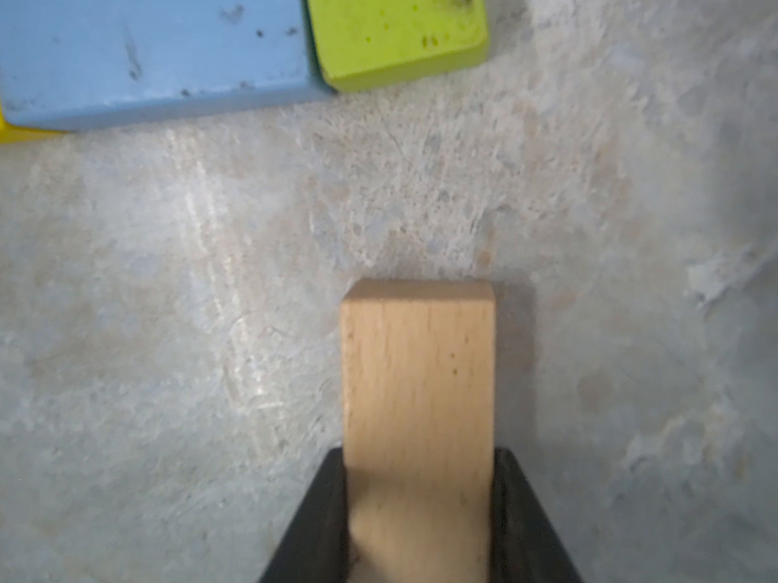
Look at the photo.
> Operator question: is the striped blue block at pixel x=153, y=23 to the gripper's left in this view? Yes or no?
yes
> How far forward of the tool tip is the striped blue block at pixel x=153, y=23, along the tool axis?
2.3 cm along the approach axis.
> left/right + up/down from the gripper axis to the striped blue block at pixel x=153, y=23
Shift 5.1 cm to the left and 8.4 cm up.
